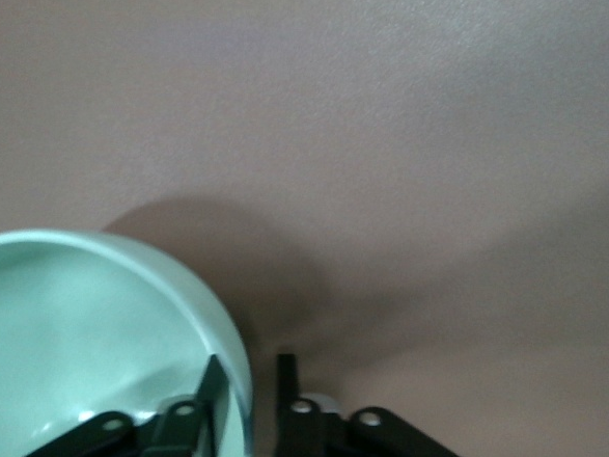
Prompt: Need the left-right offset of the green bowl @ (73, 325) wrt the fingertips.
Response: 3.2 inches left

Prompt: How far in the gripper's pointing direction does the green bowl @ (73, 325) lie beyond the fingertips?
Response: 0.6 inches

